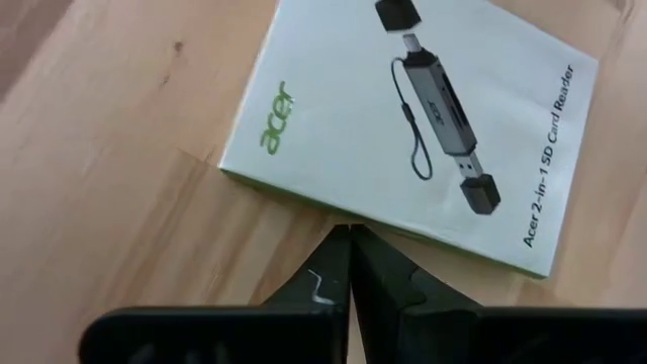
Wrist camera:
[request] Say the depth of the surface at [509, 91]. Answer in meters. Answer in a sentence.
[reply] The surface at [509, 91] has a depth from the camera of 0.122 m.
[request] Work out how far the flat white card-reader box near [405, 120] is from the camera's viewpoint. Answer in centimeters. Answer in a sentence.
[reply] The flat white card-reader box near [405, 120] is at a depth of 11.2 cm.
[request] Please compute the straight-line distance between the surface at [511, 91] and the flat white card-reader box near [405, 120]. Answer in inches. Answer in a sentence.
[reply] The actual distance between the surface at [511, 91] and the flat white card-reader box near [405, 120] is close to 1.8 in.
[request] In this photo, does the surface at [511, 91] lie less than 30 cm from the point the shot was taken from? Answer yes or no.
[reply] yes
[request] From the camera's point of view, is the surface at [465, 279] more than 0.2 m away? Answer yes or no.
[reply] no
